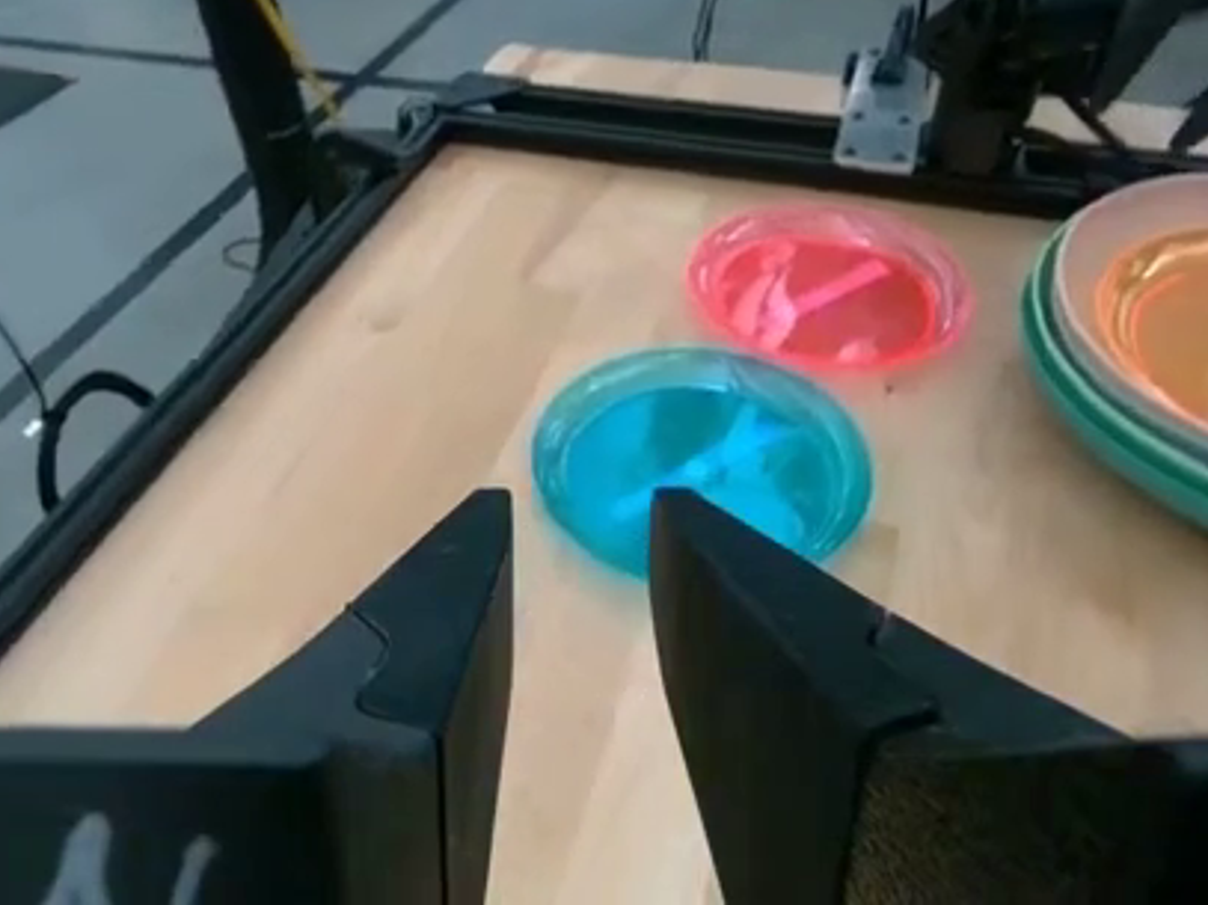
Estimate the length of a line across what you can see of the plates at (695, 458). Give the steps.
True size: about 16.3 cm
Edge pixels: (534, 475), (864, 442)
Size in pixels = sqrt((864 - 534)^2 + (475 - 442)^2) = 332 px
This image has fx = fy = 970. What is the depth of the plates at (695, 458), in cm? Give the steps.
Distance = focal length * true size / size in pixels = 970 * 16.3 / 332 = 47.6 cm
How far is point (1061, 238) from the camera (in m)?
0.472
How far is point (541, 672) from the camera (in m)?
0.388
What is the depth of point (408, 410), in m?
0.518
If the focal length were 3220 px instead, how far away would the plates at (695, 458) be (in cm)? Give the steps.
Distance = focal length * true size / size in pixels = 3220 * 16.3 / 332 = 158.1 cm
